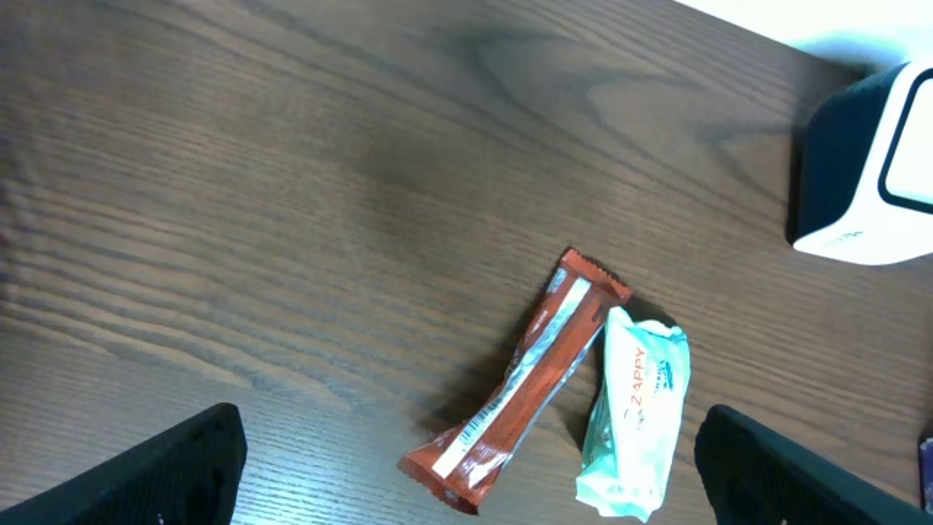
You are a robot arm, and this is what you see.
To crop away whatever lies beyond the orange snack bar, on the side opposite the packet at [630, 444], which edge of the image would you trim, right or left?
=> left
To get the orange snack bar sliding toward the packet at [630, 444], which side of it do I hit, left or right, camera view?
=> left
